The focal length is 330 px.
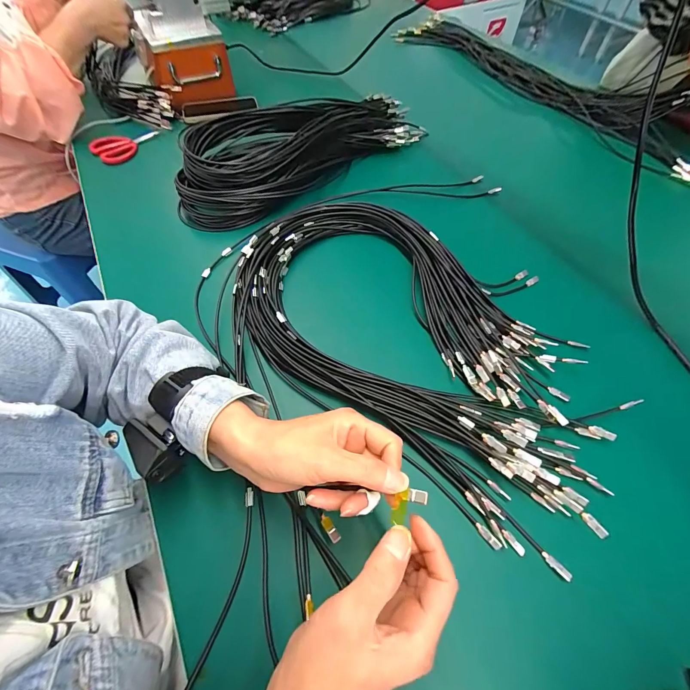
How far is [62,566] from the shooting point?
0.212 m

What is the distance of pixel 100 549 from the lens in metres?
0.237

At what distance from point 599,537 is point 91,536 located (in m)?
0.421

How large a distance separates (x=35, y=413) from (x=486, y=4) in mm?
2453

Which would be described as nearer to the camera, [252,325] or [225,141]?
[252,325]

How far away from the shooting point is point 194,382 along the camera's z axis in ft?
0.917

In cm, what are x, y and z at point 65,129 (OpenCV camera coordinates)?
(-56.4, -43.5, 66.1)

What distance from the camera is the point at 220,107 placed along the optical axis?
0.755m

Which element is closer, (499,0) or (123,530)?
(123,530)

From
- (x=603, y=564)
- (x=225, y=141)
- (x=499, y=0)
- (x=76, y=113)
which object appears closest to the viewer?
(x=603, y=564)

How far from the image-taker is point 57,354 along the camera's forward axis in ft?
0.835

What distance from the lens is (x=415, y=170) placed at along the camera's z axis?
0.678 m

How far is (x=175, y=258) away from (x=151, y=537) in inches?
27.51

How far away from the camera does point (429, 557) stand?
0.678 ft

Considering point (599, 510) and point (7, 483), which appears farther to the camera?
point (599, 510)

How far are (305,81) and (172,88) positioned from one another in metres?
0.364

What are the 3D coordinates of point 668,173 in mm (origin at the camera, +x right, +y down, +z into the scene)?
(624, -330, 632)

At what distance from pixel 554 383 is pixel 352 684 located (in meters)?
0.347

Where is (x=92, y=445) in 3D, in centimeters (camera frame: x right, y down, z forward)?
(-19.1, 7.6, 24.7)

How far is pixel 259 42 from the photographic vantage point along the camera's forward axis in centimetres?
112.0

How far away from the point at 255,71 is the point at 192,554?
1.152 meters

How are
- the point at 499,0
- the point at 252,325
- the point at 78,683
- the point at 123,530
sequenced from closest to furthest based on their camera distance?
the point at 78,683
the point at 123,530
the point at 252,325
the point at 499,0

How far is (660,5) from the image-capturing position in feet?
2.074
